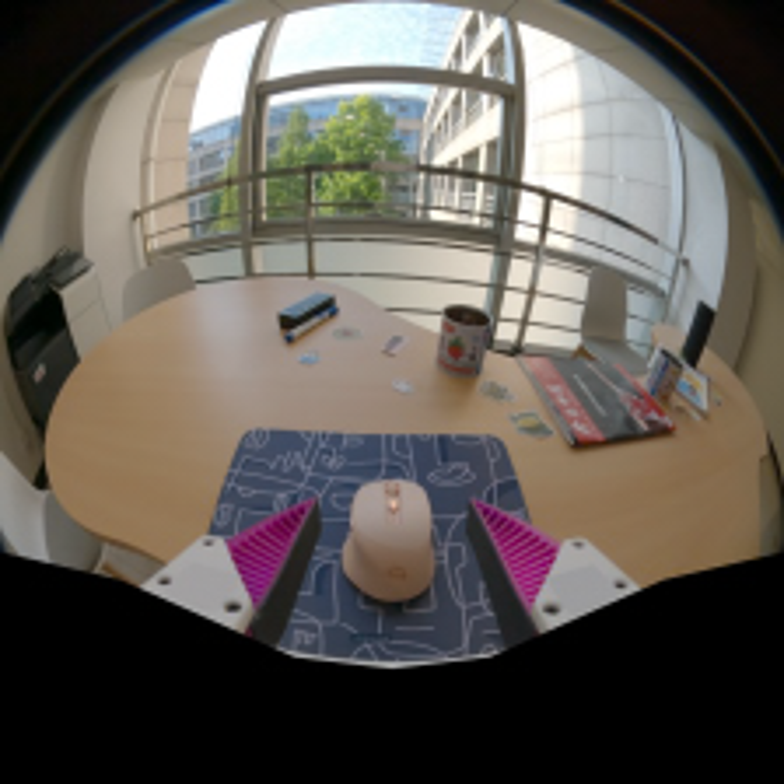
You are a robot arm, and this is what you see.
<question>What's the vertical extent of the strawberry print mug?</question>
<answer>Approx. 8.3 centimeters.</answer>
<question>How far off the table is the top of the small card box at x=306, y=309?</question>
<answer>Approx. 3.5 centimeters.</answer>
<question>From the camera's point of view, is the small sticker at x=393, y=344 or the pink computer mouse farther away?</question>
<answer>The small sticker.</answer>
